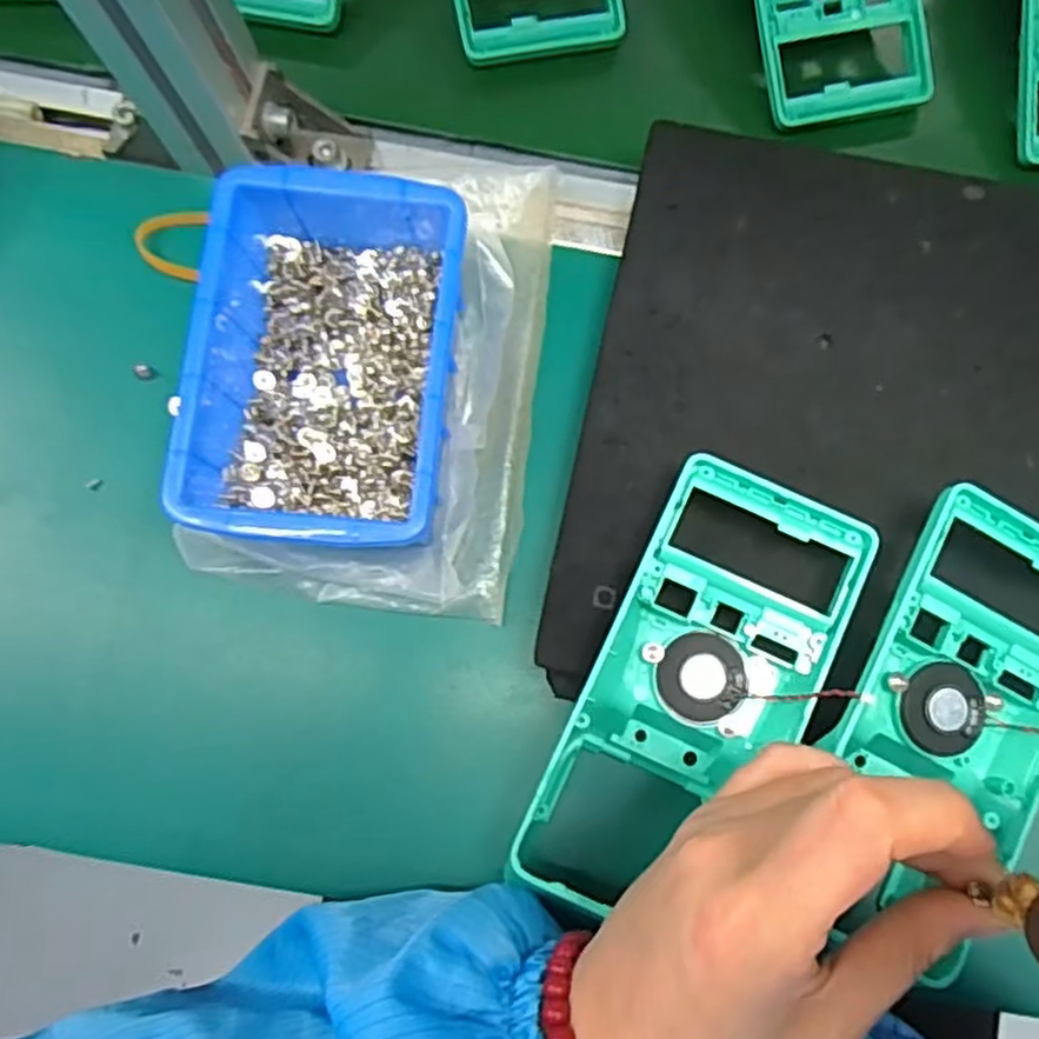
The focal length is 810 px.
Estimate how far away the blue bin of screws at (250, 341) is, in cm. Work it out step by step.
Endpoints: (339, 171), (292, 543)
Real span ≈ 15.5 cm
Span in pixels = √((339 - 292)² + (543 - 171)²) = 375 px
Distance = focal length · real span / span in pixels = 810 · 15.5 / 375 = 33.5 cm
